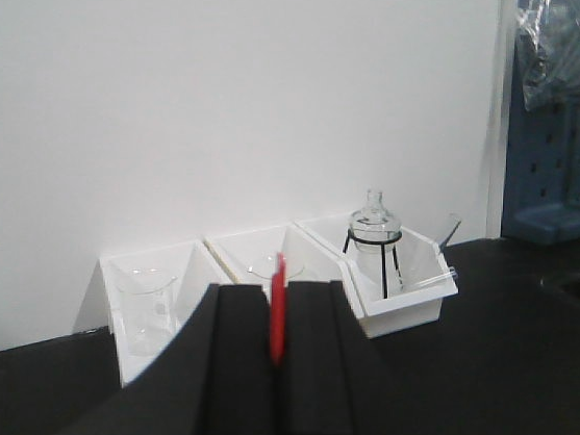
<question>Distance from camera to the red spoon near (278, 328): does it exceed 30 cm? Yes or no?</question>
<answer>no</answer>
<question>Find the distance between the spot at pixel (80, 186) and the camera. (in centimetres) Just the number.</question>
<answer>71.5</answer>
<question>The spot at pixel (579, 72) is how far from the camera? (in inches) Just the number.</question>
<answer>36.9</answer>
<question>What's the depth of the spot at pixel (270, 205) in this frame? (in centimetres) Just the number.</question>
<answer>85.6</answer>
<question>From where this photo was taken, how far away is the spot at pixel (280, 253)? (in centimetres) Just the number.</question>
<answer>86.7</answer>
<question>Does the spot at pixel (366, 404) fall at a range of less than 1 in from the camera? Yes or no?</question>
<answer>no</answer>
